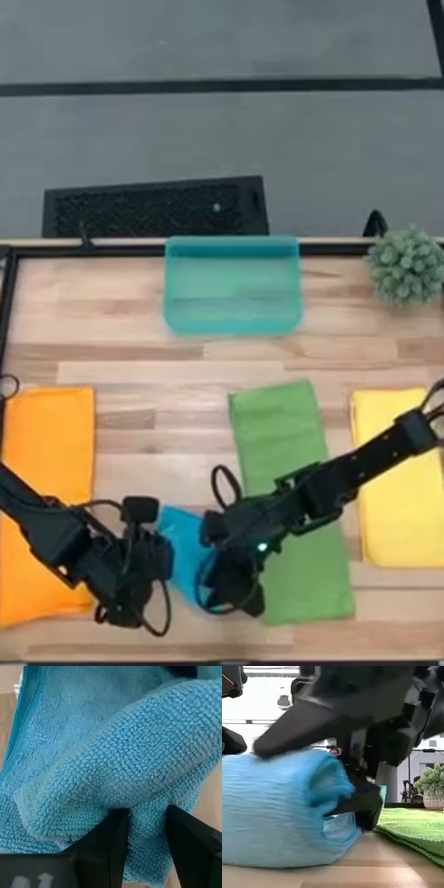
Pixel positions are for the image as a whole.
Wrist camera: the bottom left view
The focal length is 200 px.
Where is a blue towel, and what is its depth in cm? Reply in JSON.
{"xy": [140, 805], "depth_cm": 9.4}
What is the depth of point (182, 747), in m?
0.084
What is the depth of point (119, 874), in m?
0.076
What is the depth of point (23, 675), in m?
0.121
